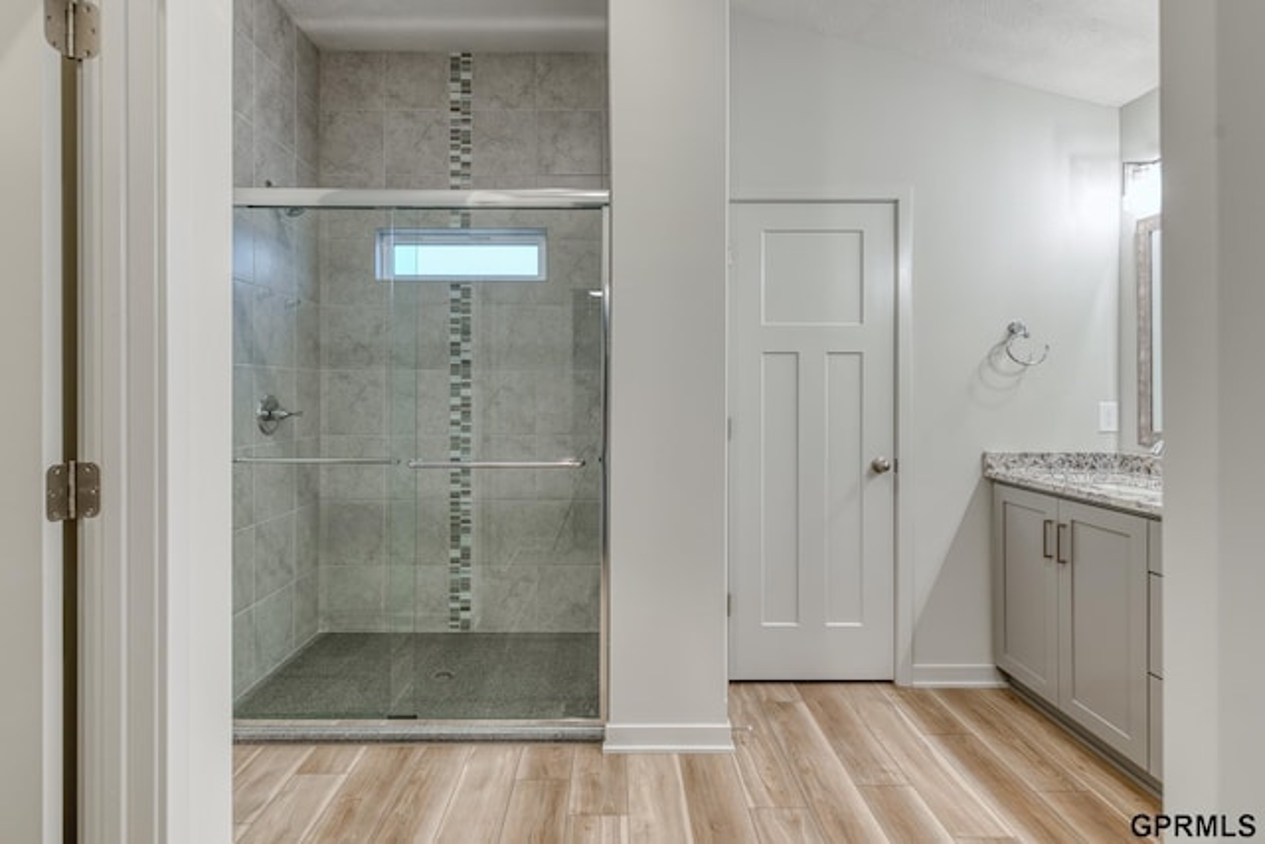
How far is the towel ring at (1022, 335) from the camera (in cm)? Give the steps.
Endpoints: (1006, 328), (1045, 361)
Actual size ≈ 21.8 cm
Size in the image = √((1045 − 1006)² + (361 − 328)²) = 51 px
Focal length ≈ 740 px
Distance = focal length × actual size / size in the image = 740 × 21.8 / 51 = 316.3 cm
